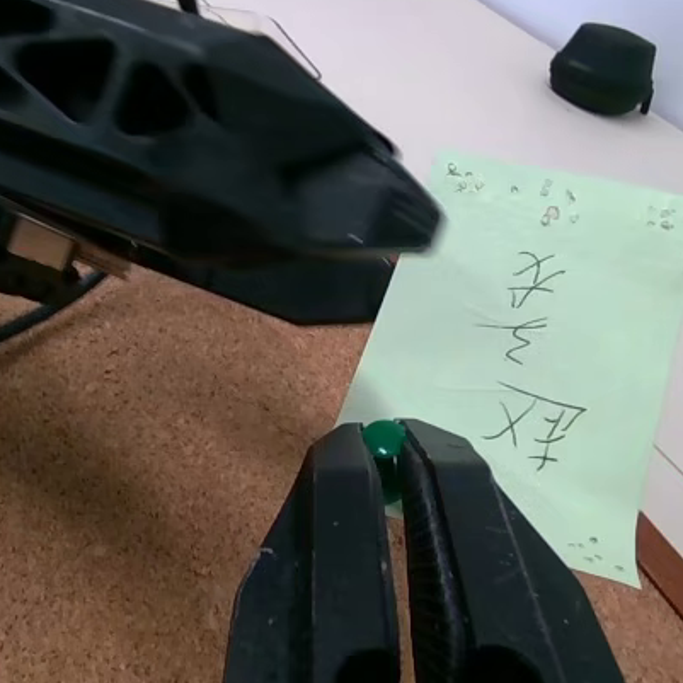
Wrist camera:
Q: Slicing the image top to bottom at a point between the small green pushpin at pixel <384, 435> and the small dark pushpin at pixel <600, 72>, would the small dark pushpin at pixel <600, 72> be in the left or right half?
A: Right.
Q: A person faces the camera. To push the green note toward the small green pushpin at pixel <384, 435>, which way should they slide it, their right or left?
A: Right.
Q: For an observer way out past the small dark pushpin at pixel <600, 72> and the small green pushpin at pixel <384, 435>, facing the camera, which would be the background object, the small green pushpin at pixel <384, 435> or the small dark pushpin at pixel <600, 72>?
A: The small green pushpin.
Q: To keep the green note in the shot while discarding one half, left or right, which half goes?
A: Left.
Q: If the lens is focused on the small dark pushpin at pixel <600, 72>, should I tell the photographer to turn the focus farther or nearer to sharpen the green note?
A: Nearer.
